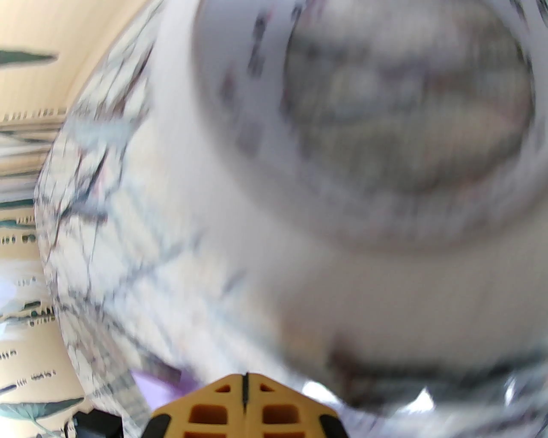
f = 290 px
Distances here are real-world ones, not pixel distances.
### Report the point-to-point distance between point <205, 343> and point <254, 259>.
roughly 5.8 cm

### I'd like to know the distance between point <243, 403> and point <393, 247>.
roughly 5.8 cm

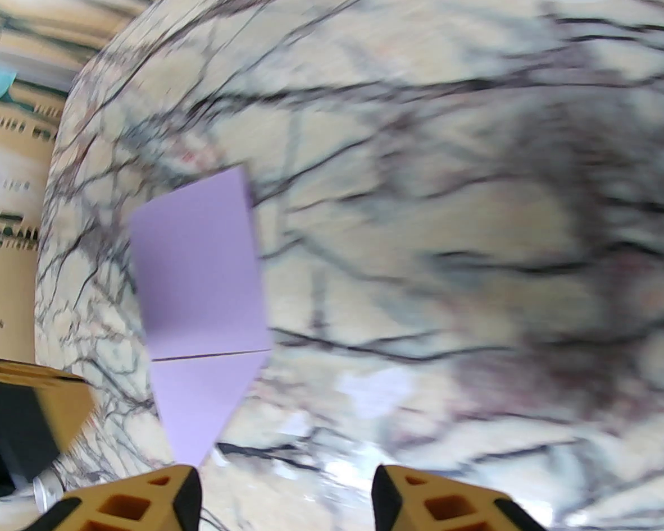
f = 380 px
### Report the point-to-point distance between point <368, 402> and point <200, 456>.
roughly 13.5 cm

### I'd like to know the distance between point <147, 385> and point <209, 381>.
roughly 8.0 cm

